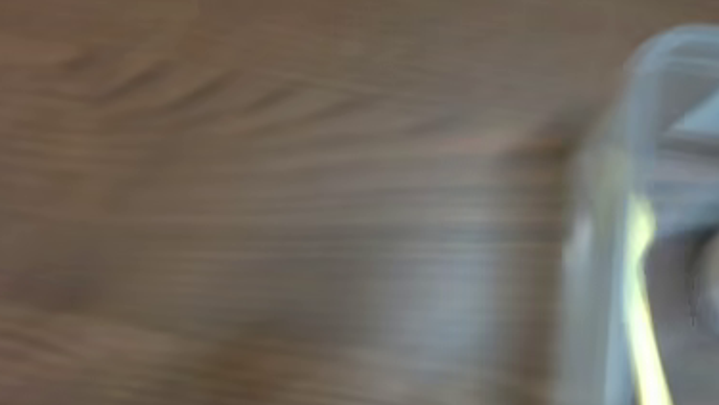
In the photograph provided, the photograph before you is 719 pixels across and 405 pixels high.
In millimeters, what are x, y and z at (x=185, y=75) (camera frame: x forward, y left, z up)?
(311, 81, 59)

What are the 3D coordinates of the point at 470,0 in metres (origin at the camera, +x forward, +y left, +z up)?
(0.318, -0.057, 0.102)

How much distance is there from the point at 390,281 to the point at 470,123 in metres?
0.087

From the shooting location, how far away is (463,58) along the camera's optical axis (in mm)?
312

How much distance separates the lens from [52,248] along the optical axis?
11.61 inches

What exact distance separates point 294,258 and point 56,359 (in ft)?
0.362

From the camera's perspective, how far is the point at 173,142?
0.998ft

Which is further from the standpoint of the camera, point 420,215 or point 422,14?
point 422,14

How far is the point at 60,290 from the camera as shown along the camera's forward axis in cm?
29.1

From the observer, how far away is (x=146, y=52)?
313 mm

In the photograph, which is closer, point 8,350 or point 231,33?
point 8,350

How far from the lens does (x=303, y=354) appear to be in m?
0.284

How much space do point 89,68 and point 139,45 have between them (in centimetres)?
2.5

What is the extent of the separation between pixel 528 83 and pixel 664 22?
0.084 m

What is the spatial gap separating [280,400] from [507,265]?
0.121 metres

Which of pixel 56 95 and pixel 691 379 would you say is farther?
pixel 56 95

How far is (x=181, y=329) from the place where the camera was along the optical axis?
0.287 meters

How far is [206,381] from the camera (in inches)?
11.11

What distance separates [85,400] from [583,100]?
0.270 metres

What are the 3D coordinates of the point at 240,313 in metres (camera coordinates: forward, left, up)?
(0.288, 0.053, -0.051)

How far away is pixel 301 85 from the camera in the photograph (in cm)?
30.9
